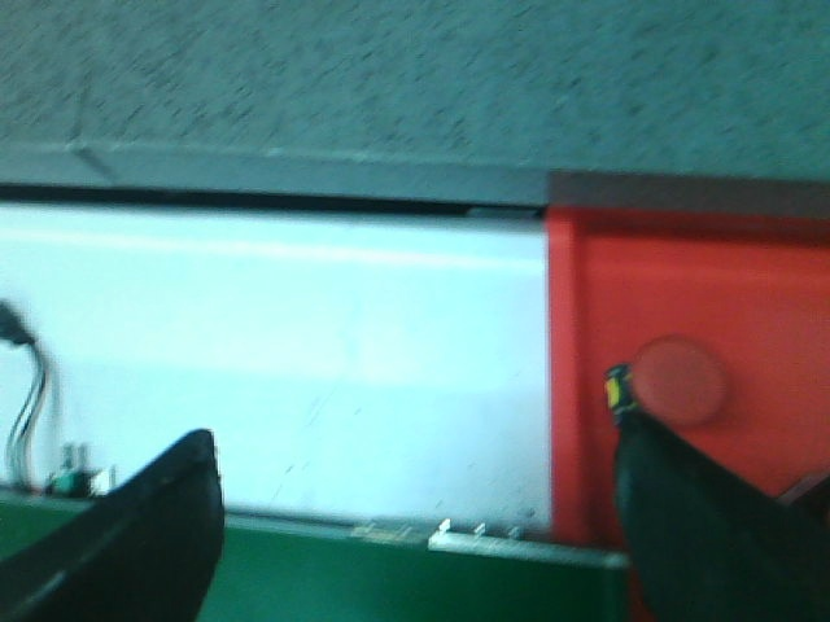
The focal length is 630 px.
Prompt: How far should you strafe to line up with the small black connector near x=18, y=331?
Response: left by 23 cm

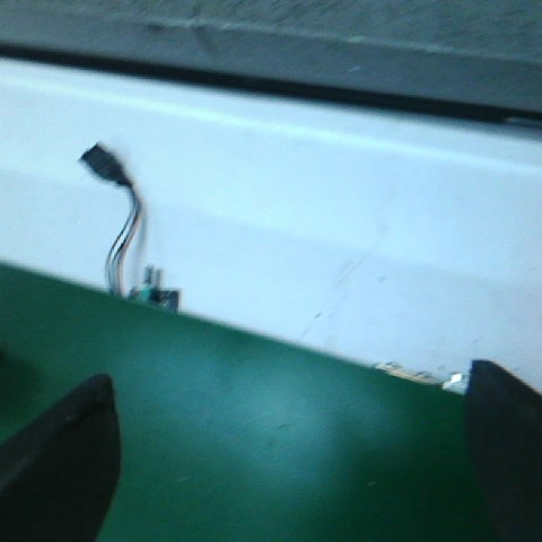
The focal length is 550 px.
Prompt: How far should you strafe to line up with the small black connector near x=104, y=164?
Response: left by 13 cm

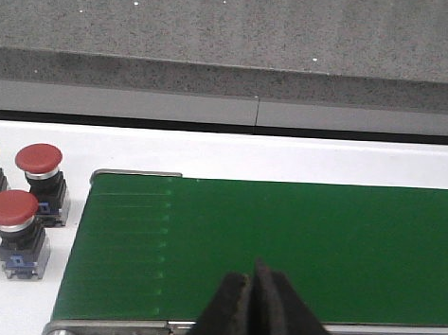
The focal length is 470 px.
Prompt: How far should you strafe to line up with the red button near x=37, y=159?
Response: left by 18 cm

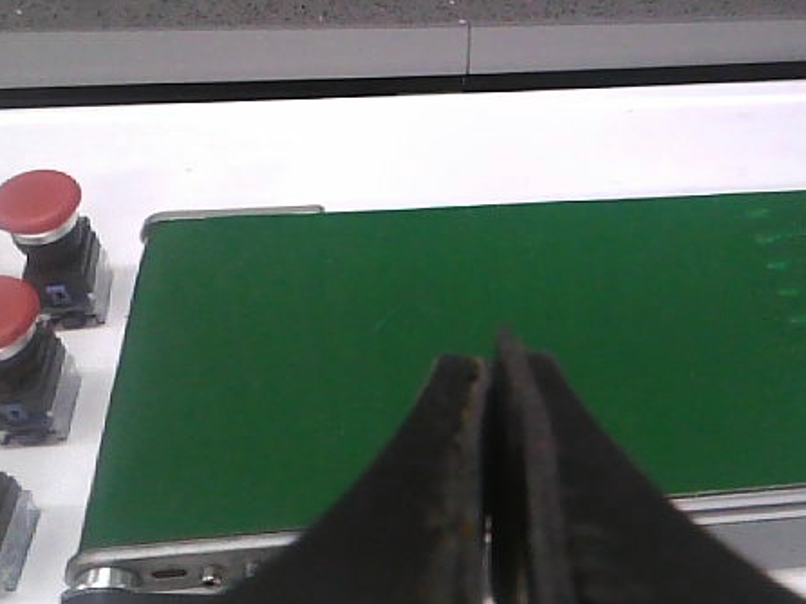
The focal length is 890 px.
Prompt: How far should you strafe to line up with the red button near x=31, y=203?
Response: left by 20 cm

